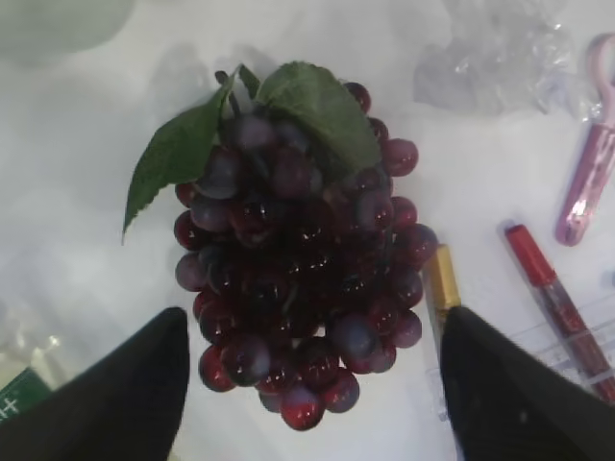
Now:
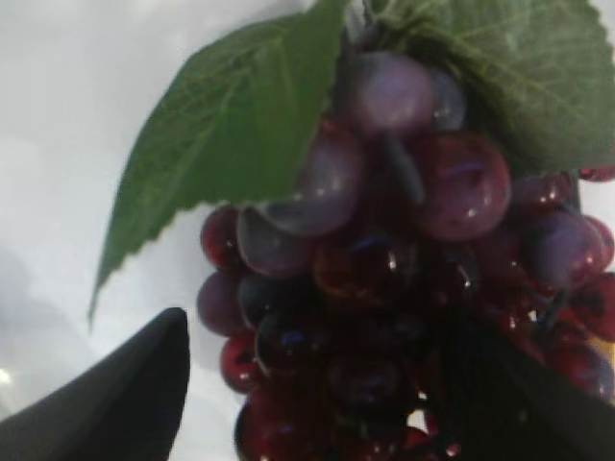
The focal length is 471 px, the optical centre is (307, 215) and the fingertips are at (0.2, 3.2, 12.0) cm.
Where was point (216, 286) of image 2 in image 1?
[187, 259]
